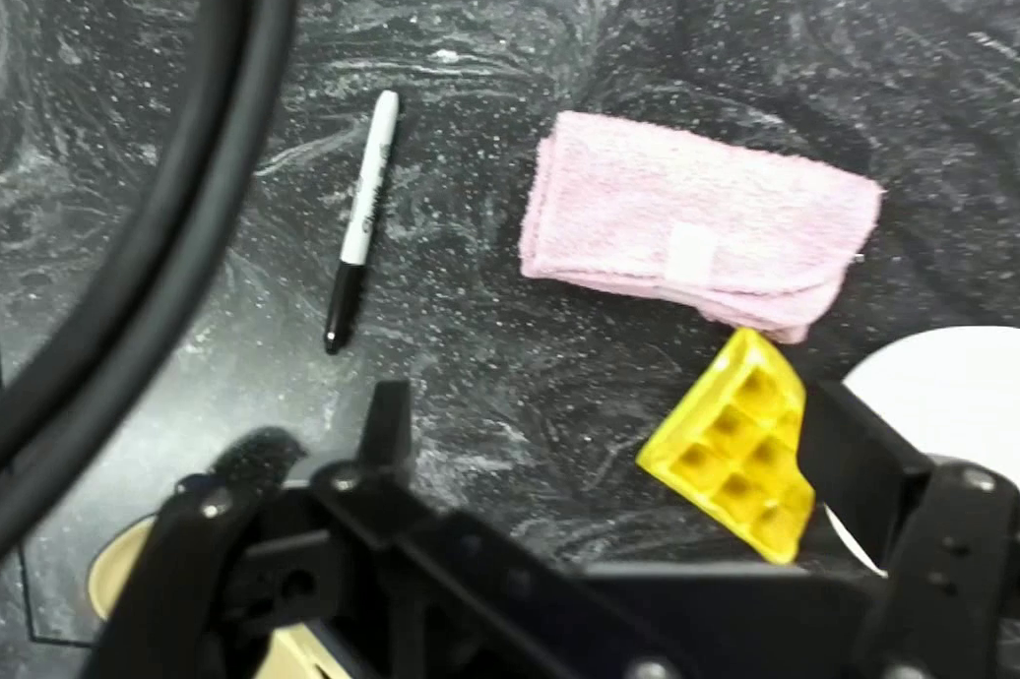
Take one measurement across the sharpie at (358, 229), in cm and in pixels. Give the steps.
True size ≈ 13.6 cm
Edges: (333, 352), (388, 90)
Size in the image = √((388 - 333)² + (352 - 90)²) = 268 px
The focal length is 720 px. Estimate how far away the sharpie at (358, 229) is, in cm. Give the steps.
Depth = focal length × true size / size in the image = 720 × 13.6 / 268 = 36.5 cm
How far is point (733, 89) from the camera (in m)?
0.331
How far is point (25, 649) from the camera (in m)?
0.467
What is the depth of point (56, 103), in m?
0.390
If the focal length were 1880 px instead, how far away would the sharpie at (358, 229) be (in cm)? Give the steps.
Depth = focal length × true size / size in the image = 1880 × 13.6 / 268 = 95.4 cm
